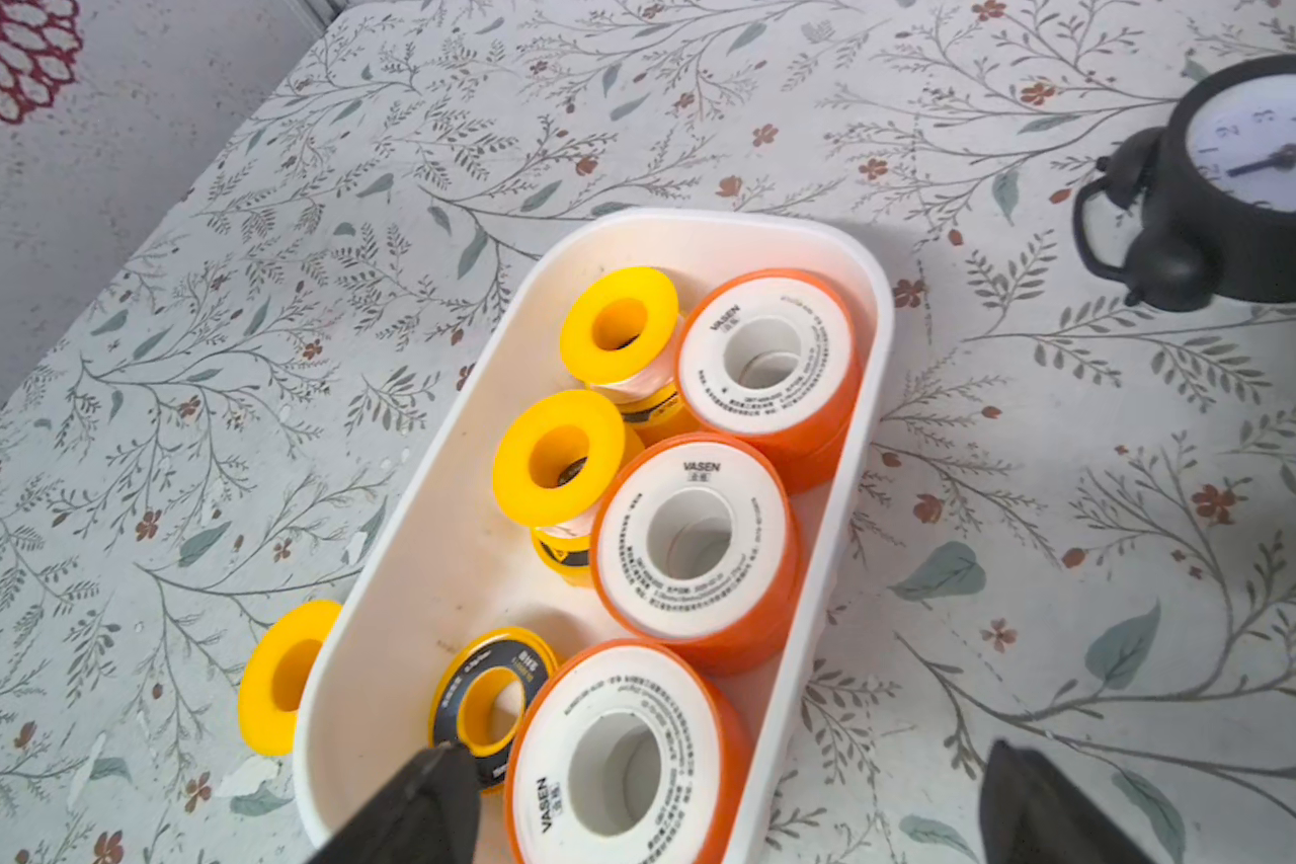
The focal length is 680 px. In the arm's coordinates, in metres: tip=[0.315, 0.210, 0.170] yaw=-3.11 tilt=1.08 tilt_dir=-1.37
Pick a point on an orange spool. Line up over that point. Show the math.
Orange spool: pixel (629, 714)
Where the gripper would land: (872, 848)
Offset right in the picture ≈ -0.066 m
Offset up in the picture ≈ 0.032 m
Picture right, in the arm's axes = (cos(yaw), sin(yaw)) = (cos(-3.11), sin(-3.11)) = (-1.000, -0.032)
Picture up, in the arm's axes = (-sin(yaw), cos(yaw)) = (0.032, -1.000)
Move = offset right · picture right + offset up · picture up = -0.066 · (-1.000, -0.032) + 0.032 · (0.032, -1.000) = (0.067, -0.030) m
Target = tip + move = (0.315, 0.210) + (0.067, -0.030) = (0.382, 0.180) m
Distance to move = √(0.067² + (-0.030)²) = 0.073 m
Lined up already (within 0.02 m)? 0.073 ≥ 0.02, so no
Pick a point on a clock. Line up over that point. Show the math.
Clock: pixel (1271, 182)
Where the gripper would land: (872, 848)
Offset right in the picture ≈ 0.176 m
Offset up in the picture ≈ 0.202 m
Picture right, in the arm's axes = (cos(yaw), sin(yaw)) = (cos(-3.11), sin(-3.11)) = (-1.000, -0.032)
Picture up, in the arm's axes = (-sin(yaw), cos(yaw)) = (0.032, -1.000)
Move = offset right · picture right + offset up · picture up = 0.176 · (-1.000, -0.032) + 0.202 · (0.032, -1.000) = (-0.170, -0.208) m
Target = tip + move = (0.315, 0.210) + (-0.170, -0.208) = (0.145, 0.002) m
Distance to move = √((-0.170)² + (-0.208)²) = 0.269 m
Lined up already (within 0.02 m)? 0.269 ≥ 0.02, so no
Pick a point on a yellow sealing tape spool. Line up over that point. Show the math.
Yellow sealing tape spool: pixel (292, 642)
Where the gripper would land: (872, 848)
Offset right in the picture ≈ -0.239 m
Offset up in the picture ≈ 0.071 m
Picture right, in the arm's axes = (cos(yaw), sin(yaw)) = (cos(-3.11), sin(-3.11)) = (-1.000, -0.032)
Picture up, in the arm's axes = (-sin(yaw), cos(yaw)) = (0.032, -1.000)
Move = offset right · picture right + offset up · picture up = -0.239 · (-1.000, -0.032) + 0.071 · (0.032, -1.000) = (0.241, -0.063) m
Target = tip + move = (0.315, 0.210) + (0.241, -0.063) = (0.556, 0.147) m
Distance to move = √(0.241² + (-0.063)²) = 0.249 m
Lined up already (within 0.02 m)? 0.249 ≥ 0.02, so no
